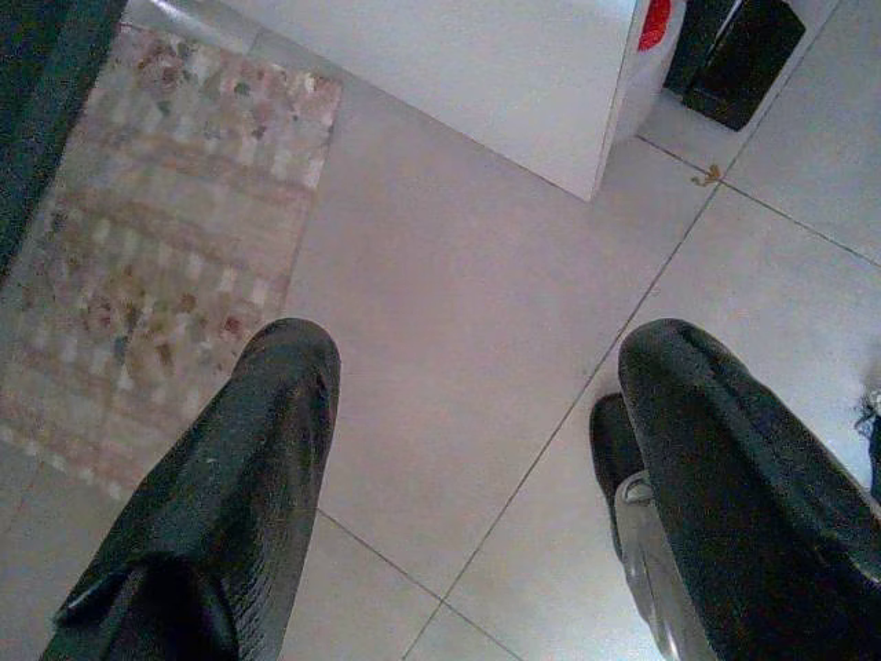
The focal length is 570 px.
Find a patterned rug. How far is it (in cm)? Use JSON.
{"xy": [154, 265], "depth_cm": 72.4}
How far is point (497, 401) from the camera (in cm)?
63.2
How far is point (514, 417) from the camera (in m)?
0.63
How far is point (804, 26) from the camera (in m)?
0.56
